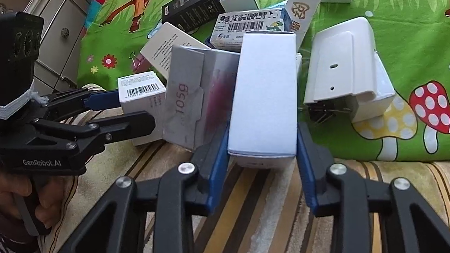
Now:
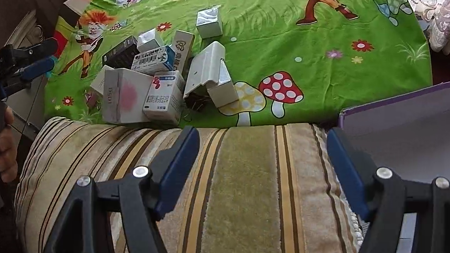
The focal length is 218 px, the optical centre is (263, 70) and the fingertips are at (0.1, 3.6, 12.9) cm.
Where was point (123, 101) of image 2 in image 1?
[209, 115]
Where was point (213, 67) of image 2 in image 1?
[371, 66]
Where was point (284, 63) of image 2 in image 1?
[437, 70]
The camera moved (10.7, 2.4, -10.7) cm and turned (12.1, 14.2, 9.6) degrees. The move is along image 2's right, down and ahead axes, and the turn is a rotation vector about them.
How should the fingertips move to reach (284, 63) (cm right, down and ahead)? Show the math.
Same point in image 1: (437, 70)
Lens distortion: too large to triangulate
Depth by eye ≈ 32.1 cm
Right of the camera = (x - centre x) · depth / focal length = (284 - 263) · 32.1 / 218 = 3.1 cm
Down from the camera = (y - centre y) · depth / focal length = (63 - 70) · 32.1 / 218 = -1.0 cm
From the fingertips = (right, down, depth) - fingertips = (3.1, -1.0, 32.1) - (0.1, 3.6, 12.9) = (3.0, -4.6, 19.2) cm
Between the fingers? no
